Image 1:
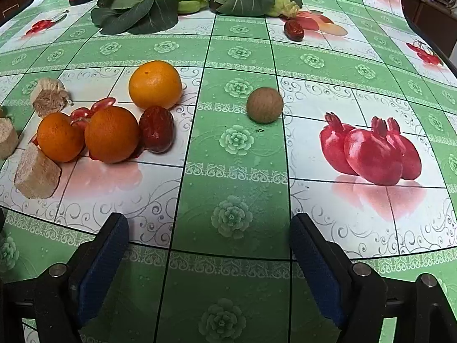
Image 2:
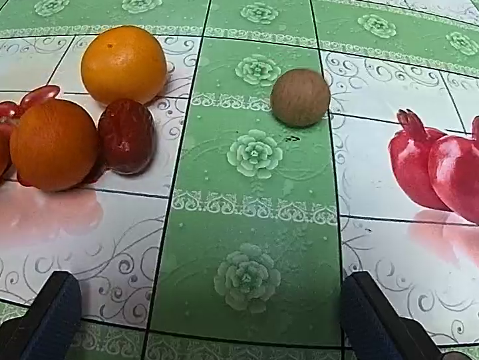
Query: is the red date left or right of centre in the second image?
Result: left
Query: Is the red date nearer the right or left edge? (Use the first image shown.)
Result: left
